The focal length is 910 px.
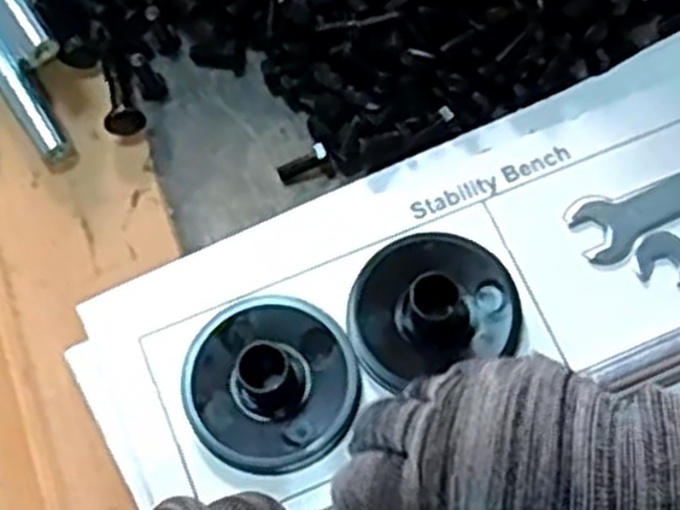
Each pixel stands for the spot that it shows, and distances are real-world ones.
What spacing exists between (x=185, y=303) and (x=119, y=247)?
46 mm

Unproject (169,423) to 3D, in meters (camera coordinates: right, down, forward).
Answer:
(-0.070, 0.070, 0.376)

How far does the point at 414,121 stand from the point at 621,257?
113mm

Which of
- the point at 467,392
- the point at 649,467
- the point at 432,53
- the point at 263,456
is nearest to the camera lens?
the point at 649,467

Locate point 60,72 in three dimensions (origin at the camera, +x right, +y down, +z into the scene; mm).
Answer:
(-135, -88, 453)

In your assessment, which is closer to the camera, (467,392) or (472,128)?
(467,392)

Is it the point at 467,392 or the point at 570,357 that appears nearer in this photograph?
the point at 467,392

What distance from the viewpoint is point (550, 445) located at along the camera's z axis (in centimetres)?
28.5

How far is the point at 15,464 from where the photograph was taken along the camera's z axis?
38.5 centimetres

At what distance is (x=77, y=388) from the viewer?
1.290 feet

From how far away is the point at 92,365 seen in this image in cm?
39.1

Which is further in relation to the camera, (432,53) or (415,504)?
(432,53)

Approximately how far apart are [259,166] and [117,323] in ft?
0.316

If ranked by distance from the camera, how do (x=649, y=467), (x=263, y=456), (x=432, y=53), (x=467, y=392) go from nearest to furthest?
(x=649, y=467), (x=467, y=392), (x=263, y=456), (x=432, y=53)

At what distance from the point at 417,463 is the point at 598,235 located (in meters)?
0.157

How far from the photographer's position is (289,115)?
0.437 metres

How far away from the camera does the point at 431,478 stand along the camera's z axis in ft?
0.947

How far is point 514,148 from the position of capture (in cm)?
41.6

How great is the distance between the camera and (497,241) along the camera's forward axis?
394 millimetres

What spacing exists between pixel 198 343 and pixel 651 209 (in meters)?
0.207

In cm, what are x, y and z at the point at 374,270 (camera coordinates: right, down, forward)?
(1.5, 0.7, 39.0)

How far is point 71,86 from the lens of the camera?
453 millimetres
